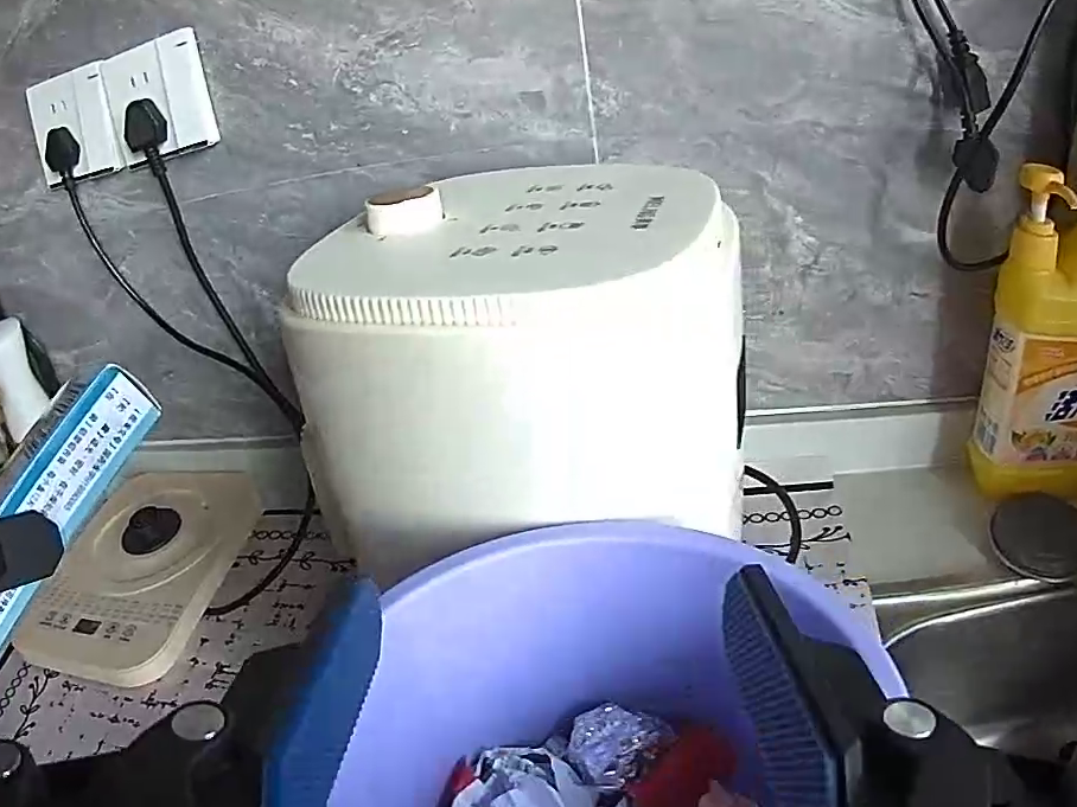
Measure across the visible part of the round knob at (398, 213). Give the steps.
True size ≈ 3.8 cm
Opposite edges: (364, 219), (441, 206)
Apparent size = √((441 - 364)² + (219 - 206)²) = 78 px
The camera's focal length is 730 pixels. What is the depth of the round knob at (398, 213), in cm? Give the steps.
Depth = focal length · true size / apparent size = 730 · 3.8 / 78 = 35.6 cm
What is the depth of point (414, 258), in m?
0.298
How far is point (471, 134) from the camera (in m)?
0.450
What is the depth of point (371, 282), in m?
0.282
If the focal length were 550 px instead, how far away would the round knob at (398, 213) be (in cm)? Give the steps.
Depth = focal length · true size / apparent size = 550 · 3.8 / 78 = 26.8 cm
